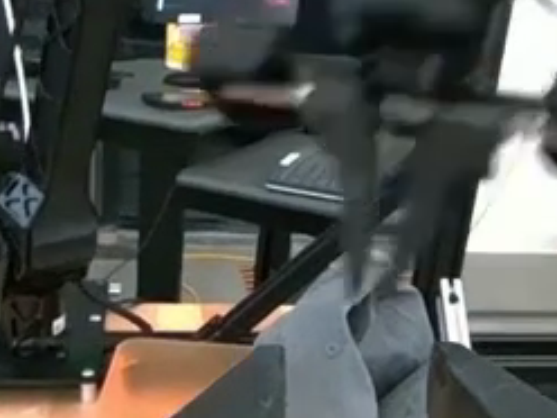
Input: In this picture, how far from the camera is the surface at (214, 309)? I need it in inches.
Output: It's about 32.6 in away.
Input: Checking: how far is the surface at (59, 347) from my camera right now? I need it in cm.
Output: 65.8 cm or so.
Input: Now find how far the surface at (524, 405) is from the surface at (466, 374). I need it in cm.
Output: roughly 1.1 cm
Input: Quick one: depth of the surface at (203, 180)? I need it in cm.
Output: 112.0 cm or so.
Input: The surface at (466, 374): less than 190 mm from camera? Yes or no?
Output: Yes.
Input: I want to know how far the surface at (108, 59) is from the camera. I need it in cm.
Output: The camera is 53.6 cm from the surface at (108, 59).
